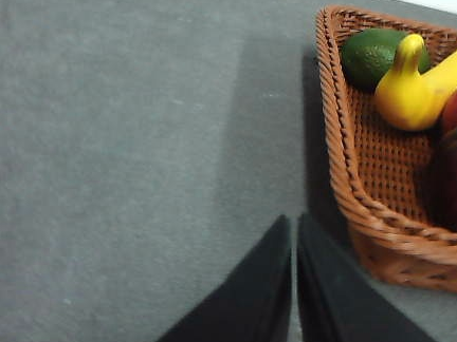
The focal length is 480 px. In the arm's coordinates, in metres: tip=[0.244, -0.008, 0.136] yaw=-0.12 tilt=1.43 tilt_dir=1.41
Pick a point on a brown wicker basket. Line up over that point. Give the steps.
Brown wicker basket: pixel (445, 255)
Going straight down, the gripper lands: below the image
Offset right in the image ≈ 0.085 m
Offset up in the image ≈ 0.068 m
Image right, in the arm's axes = (cos(yaw), sin(yaw)) = (cos(-0.12), sin(-0.12)) = (0.993, -0.120)
Image up, in the arm's axes = (-sin(yaw), cos(yaw)) = (0.120, 0.993)
Move = offset right * image right + offset up * image up = 0.085 * (0.993, -0.120) + 0.068 * (0.120, 0.993) = (0.093, 0.057) m
Target = tip + move = (0.244, -0.008) + (0.093, 0.057) = (0.337, 0.049) m
Length of the move = sqrt(0.093^2 + 0.057^2) = 0.109 m
Lined up before moving (within 0.02 m)? 0.109 >= 0.02, so no
